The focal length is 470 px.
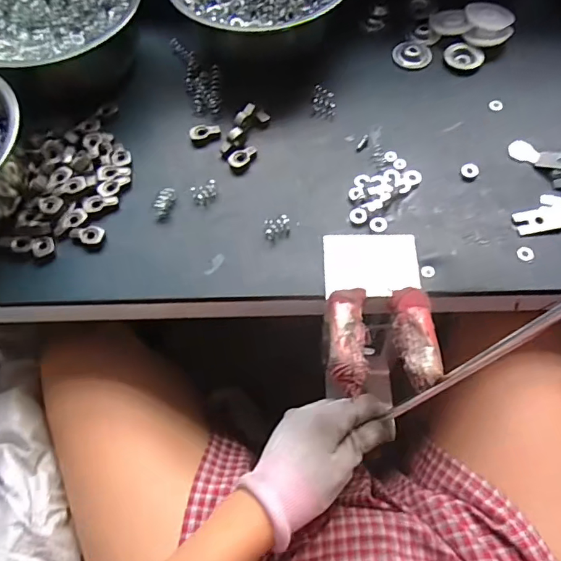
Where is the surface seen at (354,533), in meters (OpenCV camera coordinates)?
(0.060, 0.205, 0.379)

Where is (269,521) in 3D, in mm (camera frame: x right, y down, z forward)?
(-8, 167, 325)

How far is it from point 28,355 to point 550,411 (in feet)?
1.555

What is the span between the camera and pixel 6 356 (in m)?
0.449

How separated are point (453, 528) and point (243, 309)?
24.3 cm

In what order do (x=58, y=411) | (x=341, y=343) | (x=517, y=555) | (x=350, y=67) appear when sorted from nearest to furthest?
(x=341, y=343), (x=517, y=555), (x=58, y=411), (x=350, y=67)

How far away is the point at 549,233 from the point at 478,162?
0.089 metres

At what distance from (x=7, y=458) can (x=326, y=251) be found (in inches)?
13.04

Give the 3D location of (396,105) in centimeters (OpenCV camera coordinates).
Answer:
(11.5, -17.3, 46.3)

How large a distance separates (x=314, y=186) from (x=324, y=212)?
1.20 inches

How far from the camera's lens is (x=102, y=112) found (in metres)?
0.457

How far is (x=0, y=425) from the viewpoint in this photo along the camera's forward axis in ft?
1.378

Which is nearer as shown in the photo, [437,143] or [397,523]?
[397,523]

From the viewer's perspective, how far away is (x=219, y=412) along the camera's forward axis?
71.5 cm

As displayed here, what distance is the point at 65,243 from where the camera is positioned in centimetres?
39.5

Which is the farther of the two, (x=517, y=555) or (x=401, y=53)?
(x=401, y=53)

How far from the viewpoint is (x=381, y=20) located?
520 millimetres

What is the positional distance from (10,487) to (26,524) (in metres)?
0.038

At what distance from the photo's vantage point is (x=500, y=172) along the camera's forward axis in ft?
1.378

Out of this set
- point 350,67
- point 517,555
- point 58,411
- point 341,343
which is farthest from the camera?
point 350,67

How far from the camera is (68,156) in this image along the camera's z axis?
425 millimetres

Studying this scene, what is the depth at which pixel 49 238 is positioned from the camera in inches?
15.49

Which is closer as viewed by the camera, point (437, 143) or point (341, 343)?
point (341, 343)
